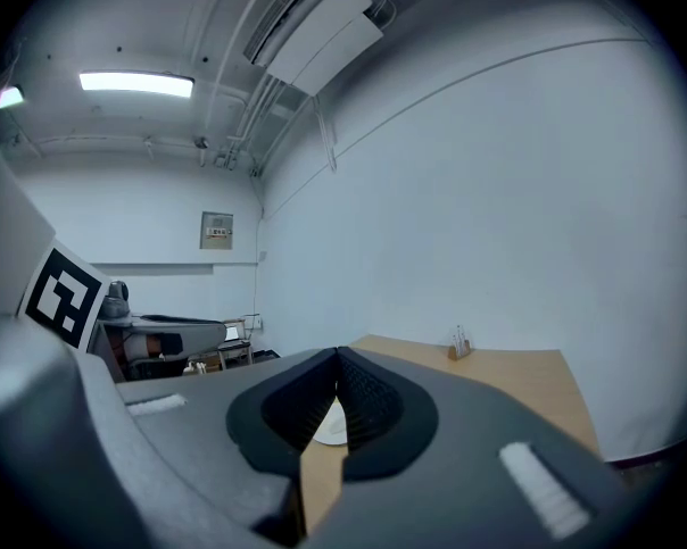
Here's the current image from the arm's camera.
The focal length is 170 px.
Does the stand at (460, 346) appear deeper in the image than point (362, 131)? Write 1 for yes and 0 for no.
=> 0
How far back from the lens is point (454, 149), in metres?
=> It's roughly 0.610 metres from the lens.
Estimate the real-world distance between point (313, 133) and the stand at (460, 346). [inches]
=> It's about 77.8 inches.
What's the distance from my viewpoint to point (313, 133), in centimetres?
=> 135.7 centimetres or so.
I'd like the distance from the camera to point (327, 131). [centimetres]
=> About 123.7 centimetres from the camera.
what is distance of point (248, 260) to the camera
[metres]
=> Around 2.181 metres.
